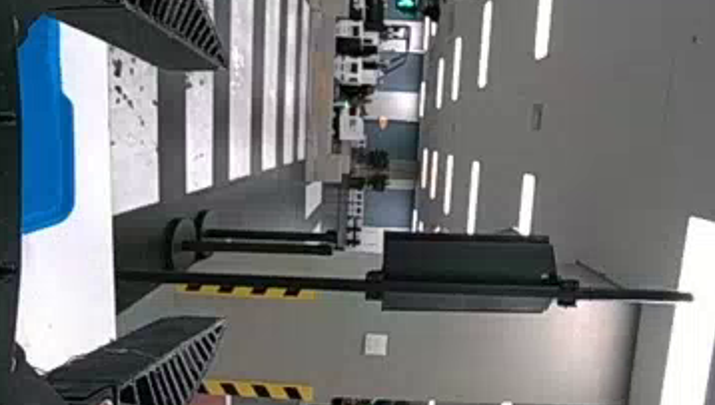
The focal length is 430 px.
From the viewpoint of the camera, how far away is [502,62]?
204.62 inches

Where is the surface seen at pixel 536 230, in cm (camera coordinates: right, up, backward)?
(168.4, -26.4, -397.4)

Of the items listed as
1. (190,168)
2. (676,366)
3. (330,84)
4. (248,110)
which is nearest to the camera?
(676,366)

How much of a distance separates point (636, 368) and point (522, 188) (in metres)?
2.281

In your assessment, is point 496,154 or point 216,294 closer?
point 216,294

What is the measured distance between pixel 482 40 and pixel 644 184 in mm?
4450

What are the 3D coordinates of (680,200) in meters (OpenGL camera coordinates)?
(1.633, 0.009, -2.074)

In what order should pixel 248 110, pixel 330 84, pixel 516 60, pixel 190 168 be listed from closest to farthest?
pixel 190 168 → pixel 248 110 → pixel 516 60 → pixel 330 84

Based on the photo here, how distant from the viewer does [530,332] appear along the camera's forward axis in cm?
238.6

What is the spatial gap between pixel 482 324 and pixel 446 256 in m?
0.908

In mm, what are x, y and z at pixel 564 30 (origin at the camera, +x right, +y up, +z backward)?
(1738, 1447, -3483)

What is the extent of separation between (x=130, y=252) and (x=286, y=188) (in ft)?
10.625

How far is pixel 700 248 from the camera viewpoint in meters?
1.894

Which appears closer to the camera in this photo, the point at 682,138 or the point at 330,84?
the point at 682,138

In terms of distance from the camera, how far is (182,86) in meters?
2.386

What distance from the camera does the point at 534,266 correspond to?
5.521 feet

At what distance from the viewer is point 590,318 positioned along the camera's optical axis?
2360 millimetres

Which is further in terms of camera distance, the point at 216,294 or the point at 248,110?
the point at 248,110

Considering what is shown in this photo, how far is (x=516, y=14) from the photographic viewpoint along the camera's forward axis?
474.9cm

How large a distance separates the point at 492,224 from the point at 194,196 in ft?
12.554

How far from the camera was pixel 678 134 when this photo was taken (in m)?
2.100

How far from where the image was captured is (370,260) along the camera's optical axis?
2686mm

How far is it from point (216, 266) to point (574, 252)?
8.403 ft
